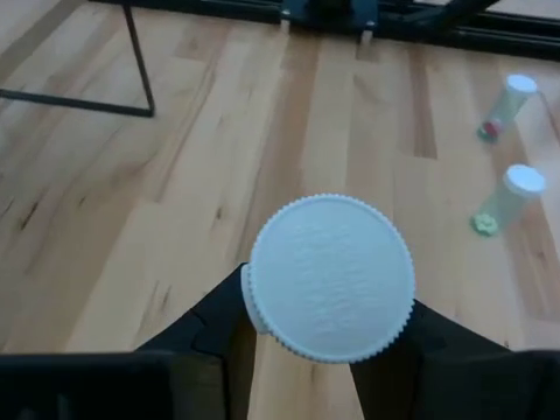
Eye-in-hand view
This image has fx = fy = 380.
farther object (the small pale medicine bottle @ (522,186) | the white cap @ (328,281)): the small pale medicine bottle
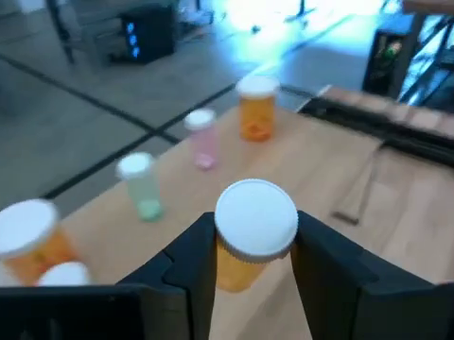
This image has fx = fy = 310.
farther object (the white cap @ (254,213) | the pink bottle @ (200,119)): the pink bottle
